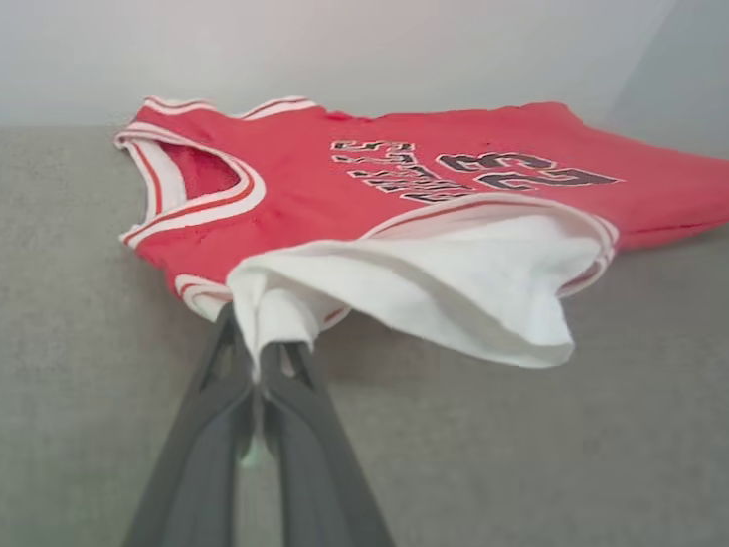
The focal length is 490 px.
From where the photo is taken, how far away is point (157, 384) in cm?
18.9

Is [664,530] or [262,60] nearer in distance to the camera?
[664,530]

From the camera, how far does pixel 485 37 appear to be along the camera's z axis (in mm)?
567

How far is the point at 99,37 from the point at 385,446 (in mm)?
448

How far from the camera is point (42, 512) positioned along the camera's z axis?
5.95 inches

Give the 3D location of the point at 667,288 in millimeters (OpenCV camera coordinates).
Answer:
(160, 7, 298)

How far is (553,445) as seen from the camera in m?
0.218

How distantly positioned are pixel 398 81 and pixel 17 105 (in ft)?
1.377

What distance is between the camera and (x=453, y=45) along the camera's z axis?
0.562 meters

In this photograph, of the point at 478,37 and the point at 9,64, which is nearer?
the point at 9,64

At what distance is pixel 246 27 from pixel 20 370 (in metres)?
0.406

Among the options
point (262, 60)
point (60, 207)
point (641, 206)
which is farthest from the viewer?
point (262, 60)

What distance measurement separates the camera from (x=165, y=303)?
214mm

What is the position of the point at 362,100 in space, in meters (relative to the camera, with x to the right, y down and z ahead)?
(-0.002, -0.203, 0.572)

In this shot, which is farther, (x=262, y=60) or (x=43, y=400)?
(x=262, y=60)

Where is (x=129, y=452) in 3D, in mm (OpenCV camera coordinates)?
(-85, 66, 171)

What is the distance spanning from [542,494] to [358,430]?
7.1 cm

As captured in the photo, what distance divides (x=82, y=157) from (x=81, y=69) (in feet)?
0.752

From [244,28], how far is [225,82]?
6.0cm

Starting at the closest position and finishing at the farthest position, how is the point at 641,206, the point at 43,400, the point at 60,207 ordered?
the point at 43,400
the point at 60,207
the point at 641,206

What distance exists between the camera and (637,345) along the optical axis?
262 mm

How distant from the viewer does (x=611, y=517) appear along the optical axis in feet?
0.674

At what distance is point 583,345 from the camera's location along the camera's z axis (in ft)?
0.839
